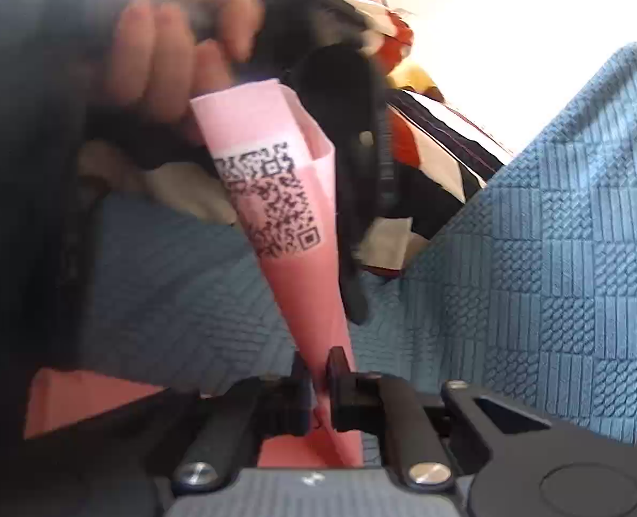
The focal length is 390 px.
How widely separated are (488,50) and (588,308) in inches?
60.66

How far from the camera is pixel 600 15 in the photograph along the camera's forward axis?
1.082 m

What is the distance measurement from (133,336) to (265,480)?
184 millimetres

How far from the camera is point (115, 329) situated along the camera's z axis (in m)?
0.203

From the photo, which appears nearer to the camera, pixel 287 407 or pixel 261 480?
pixel 261 480

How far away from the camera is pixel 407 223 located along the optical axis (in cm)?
47.0

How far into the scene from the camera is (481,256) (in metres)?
0.439

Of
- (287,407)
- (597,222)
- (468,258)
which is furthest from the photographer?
(468,258)

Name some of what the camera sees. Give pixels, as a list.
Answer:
- QR code label (287, 213)

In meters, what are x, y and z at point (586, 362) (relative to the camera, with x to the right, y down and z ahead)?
(0.271, 0.104, 0.326)

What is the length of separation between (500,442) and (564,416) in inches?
14.25

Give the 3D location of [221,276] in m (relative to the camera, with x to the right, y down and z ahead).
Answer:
(-0.075, 0.014, 0.304)

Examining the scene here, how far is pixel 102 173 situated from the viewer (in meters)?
0.281

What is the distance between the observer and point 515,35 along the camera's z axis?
1.378m

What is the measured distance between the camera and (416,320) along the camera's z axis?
453mm

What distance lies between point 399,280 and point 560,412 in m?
0.254

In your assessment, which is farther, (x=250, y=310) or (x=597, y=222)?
(x=597, y=222)

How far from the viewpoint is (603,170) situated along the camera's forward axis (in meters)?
0.364
